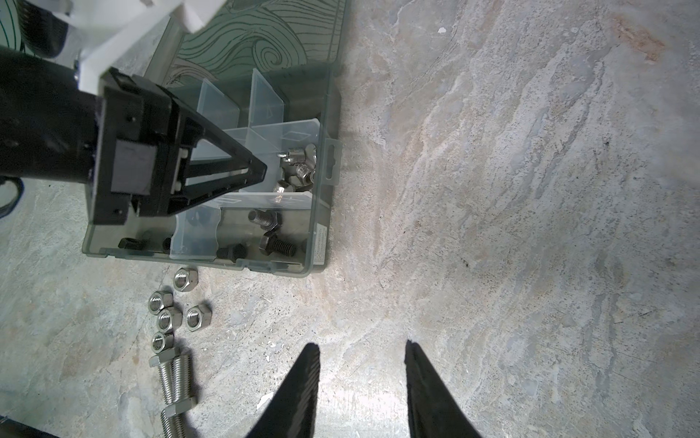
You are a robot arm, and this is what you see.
Q: How far is the nut at pixel [198, 320] from the end effector fingertips? Give it in cm. A rough figure will do. Leave out the unit.
A: 27
